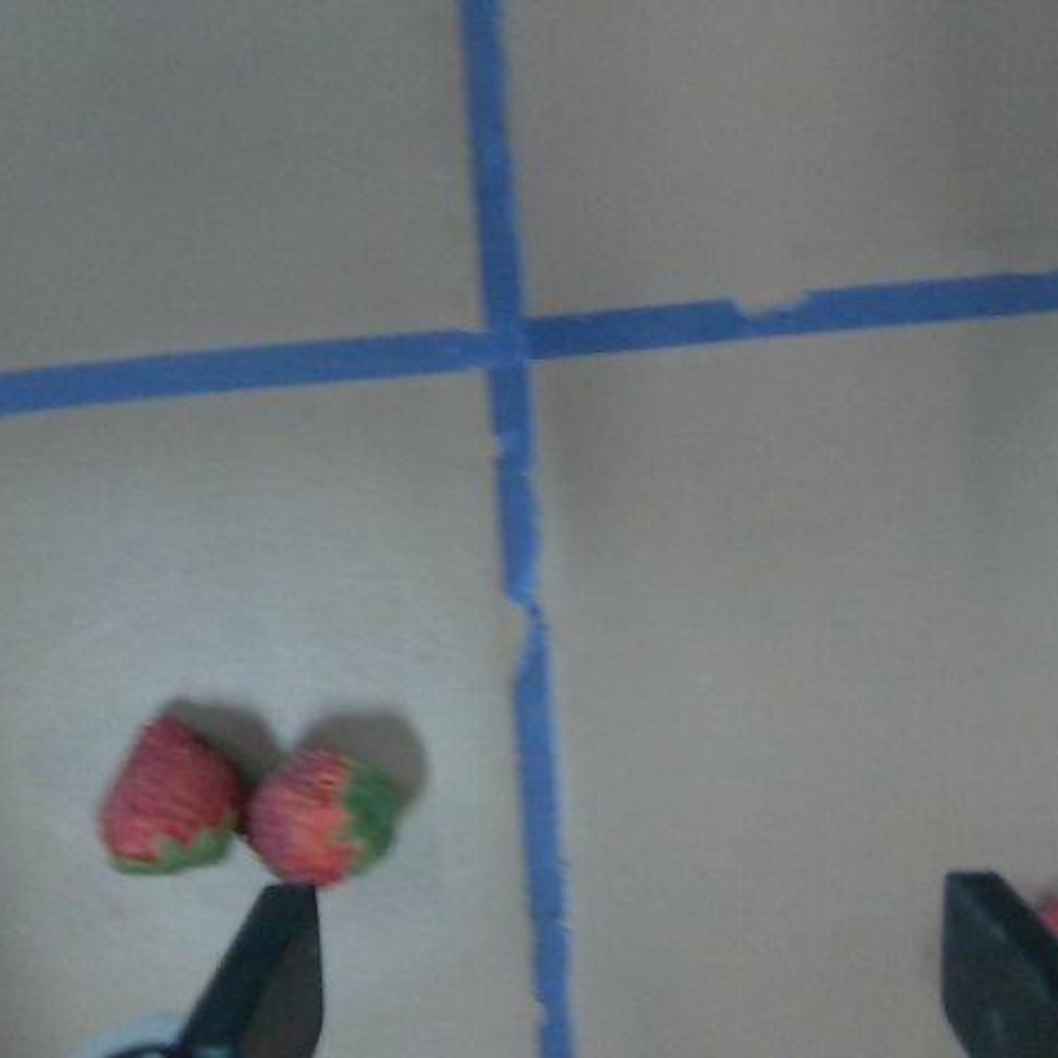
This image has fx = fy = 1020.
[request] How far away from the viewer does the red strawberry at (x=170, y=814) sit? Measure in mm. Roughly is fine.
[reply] Around 227 millimetres.
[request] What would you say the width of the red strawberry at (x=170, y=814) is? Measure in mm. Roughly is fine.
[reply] Around 29 millimetres.
